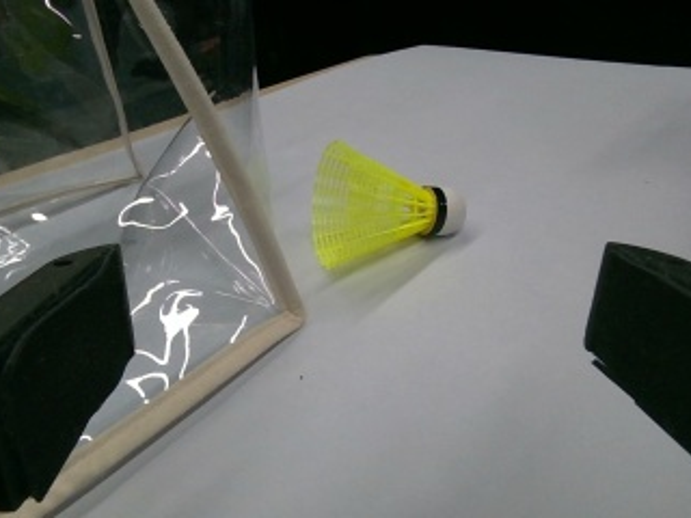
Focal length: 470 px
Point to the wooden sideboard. No wooden sideboard in this image.
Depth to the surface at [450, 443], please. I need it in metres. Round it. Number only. 0.16
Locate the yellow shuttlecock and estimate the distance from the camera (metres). [376, 203], 0.24 m
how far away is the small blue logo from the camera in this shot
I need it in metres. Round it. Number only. Small blue logo not found.
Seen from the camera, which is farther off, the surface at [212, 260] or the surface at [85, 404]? surface at [212, 260]
